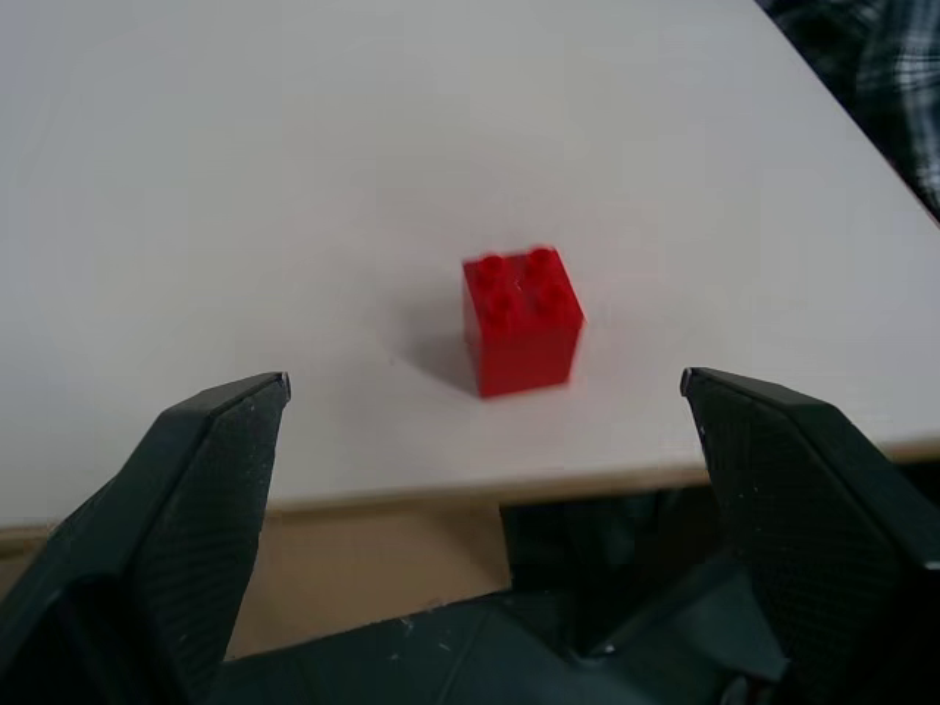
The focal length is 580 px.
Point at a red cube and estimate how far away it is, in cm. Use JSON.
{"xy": [522, 319], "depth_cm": 16.3}
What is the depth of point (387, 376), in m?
0.193
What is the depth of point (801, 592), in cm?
6.9
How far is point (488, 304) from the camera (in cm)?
16.2
